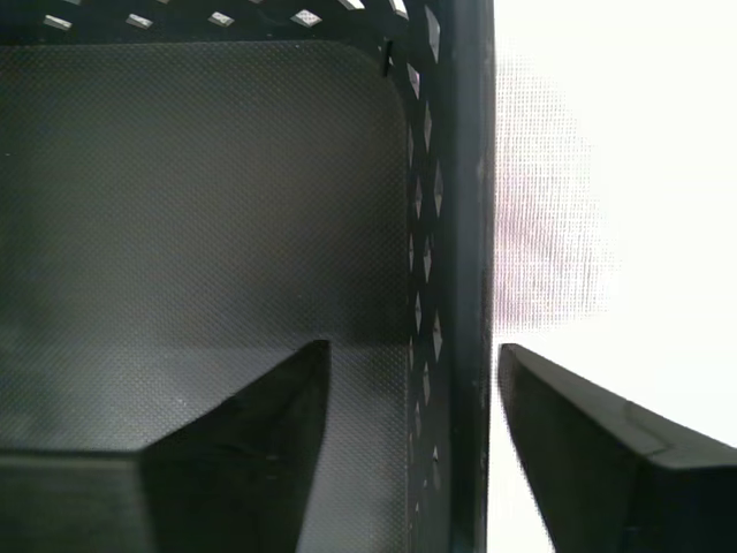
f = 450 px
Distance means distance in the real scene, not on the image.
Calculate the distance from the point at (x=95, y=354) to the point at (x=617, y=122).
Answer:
About 14.8 cm, straight-line.
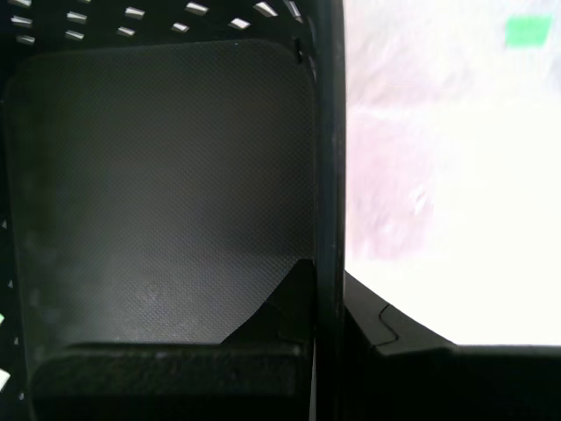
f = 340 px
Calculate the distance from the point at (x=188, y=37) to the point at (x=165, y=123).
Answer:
About 3.9 cm, straight-line.
